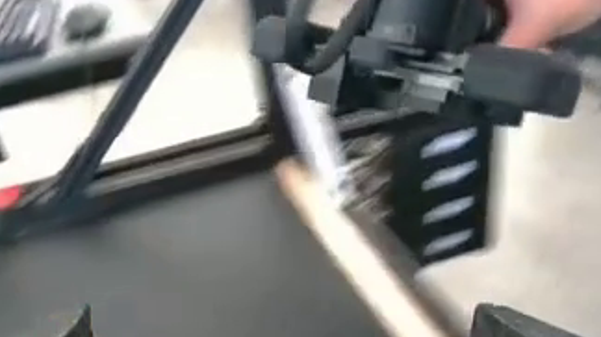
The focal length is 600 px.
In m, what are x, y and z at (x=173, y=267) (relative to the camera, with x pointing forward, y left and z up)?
(0.472, 0.103, -0.080)

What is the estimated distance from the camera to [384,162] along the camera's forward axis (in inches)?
24.81

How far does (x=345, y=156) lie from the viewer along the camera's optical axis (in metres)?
0.613

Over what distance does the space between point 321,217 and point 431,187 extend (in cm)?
18.4

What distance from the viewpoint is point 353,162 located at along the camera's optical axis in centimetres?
61.7

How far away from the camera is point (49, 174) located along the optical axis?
0.583 metres

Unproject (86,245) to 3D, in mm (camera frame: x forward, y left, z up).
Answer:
(514, 191, -68)

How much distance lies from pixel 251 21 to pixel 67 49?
45.3 cm

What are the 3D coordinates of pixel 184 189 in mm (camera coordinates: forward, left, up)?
(586, 115, -21)

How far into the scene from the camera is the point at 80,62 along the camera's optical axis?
0.853 m

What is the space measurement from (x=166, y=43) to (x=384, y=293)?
28.6cm

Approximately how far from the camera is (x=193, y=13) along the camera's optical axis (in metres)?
0.527

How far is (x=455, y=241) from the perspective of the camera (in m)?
0.682

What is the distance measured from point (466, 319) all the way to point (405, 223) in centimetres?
26.3

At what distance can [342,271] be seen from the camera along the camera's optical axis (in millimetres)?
452

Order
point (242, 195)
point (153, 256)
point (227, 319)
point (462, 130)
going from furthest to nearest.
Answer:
point (462, 130) > point (242, 195) > point (153, 256) > point (227, 319)

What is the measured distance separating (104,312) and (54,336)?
37.5cm

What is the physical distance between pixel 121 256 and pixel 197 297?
0.310 ft

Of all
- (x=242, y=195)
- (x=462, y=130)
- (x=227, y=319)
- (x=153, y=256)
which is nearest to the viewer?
(x=227, y=319)

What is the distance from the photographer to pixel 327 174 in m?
0.536

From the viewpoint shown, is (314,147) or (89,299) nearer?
(89,299)

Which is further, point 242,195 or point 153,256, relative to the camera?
point 242,195

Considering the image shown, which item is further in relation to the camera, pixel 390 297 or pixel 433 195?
pixel 433 195
